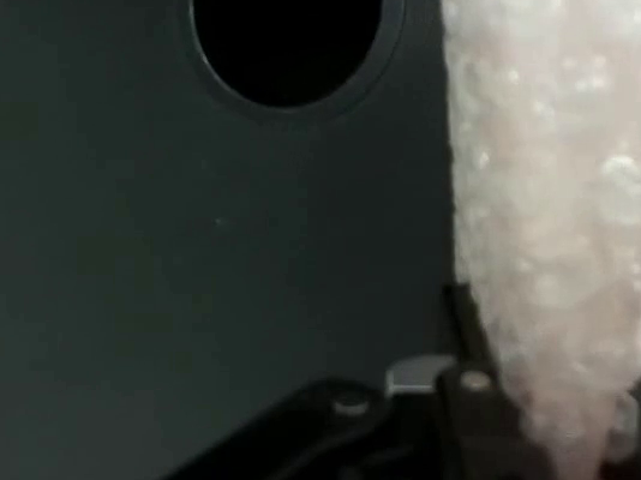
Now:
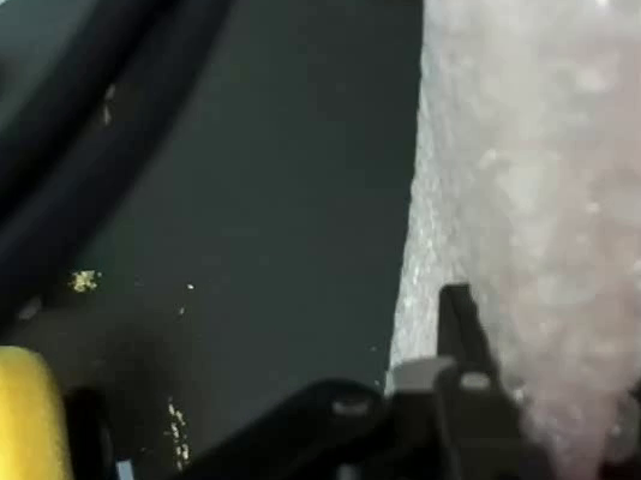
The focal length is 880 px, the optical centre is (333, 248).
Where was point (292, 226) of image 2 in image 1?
[176, 392]
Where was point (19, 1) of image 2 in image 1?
out of view
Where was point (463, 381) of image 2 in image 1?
on the gripper
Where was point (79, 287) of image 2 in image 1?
out of view
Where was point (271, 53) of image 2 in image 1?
[111, 196]
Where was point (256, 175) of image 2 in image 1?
[113, 342]
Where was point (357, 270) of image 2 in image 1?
hidden
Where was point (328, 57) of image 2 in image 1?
[192, 189]
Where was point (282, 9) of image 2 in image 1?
[118, 144]
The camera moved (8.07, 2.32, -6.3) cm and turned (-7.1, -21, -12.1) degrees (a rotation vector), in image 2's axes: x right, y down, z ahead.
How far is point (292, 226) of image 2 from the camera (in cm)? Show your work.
In image 1: (176, 392)
Lens distortion: small
Corrected for the turn = (176, 392) rotated by (7.1, 21, 12.1) degrees = (485, 280)
Disparity in x = 485 - 292 = 193 px
Pixels from centre = 485 - 333 = 152 px
Depth = (focal length × move right - pixels from centre × move ahead) / disparity = (880 × 8.07 - 152 × (-6.3)) / 193 = (7101.6 - (-957.6)) / 193 = 8059.2 / 193 = 41.8 cm
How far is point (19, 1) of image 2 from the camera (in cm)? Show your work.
In image 1: out of view, so can't triangulate
Depth by eye ≈ 56.7 cm
